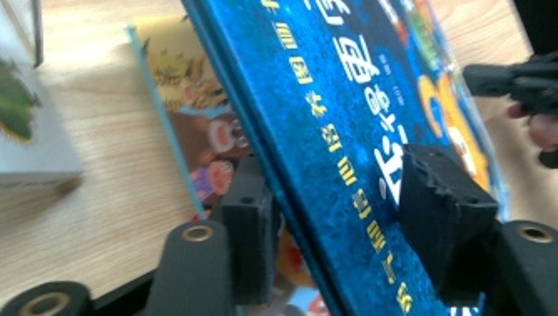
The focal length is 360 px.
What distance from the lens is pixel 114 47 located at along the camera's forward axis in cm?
19.8

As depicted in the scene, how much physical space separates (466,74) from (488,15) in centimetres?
17.3

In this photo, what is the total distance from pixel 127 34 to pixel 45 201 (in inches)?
3.46

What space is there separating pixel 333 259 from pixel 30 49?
173 mm

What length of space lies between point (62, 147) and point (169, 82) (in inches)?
2.20

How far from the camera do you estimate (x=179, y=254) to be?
66mm

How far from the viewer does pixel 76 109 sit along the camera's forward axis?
0.182m

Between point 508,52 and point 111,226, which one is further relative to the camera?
point 508,52

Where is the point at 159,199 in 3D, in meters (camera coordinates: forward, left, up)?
(0.190, 0.061, -0.022)

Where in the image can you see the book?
(353, 76)

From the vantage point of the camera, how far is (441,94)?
24.0cm

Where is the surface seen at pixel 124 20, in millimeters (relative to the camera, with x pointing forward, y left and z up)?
(203, 83, 74)

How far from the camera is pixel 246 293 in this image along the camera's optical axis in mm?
81

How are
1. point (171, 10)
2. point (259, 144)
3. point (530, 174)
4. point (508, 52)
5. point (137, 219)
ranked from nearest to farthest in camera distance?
point (259, 144) → point (137, 219) → point (171, 10) → point (530, 174) → point (508, 52)

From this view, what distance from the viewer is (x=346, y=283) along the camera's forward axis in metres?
0.081

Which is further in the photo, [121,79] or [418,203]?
[121,79]

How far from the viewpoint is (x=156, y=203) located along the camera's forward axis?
19.0 cm

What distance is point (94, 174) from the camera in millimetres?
179
